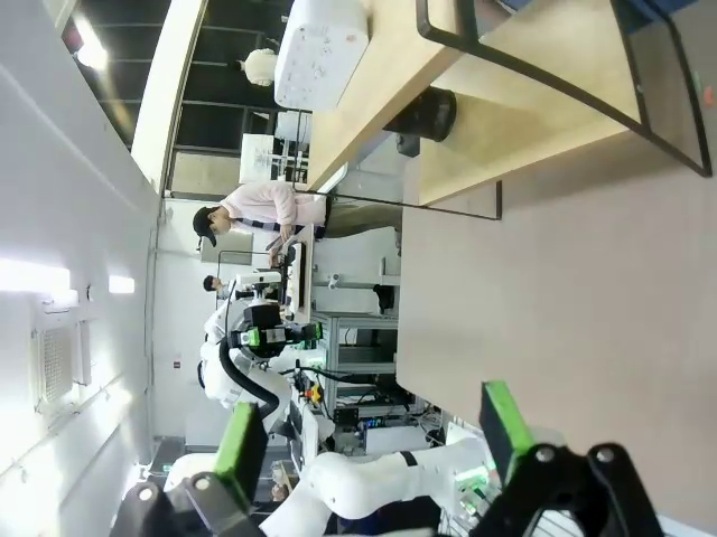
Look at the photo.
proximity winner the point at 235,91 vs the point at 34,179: the point at 34,179
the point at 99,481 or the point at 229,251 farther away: the point at 229,251
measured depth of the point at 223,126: 5.46 metres
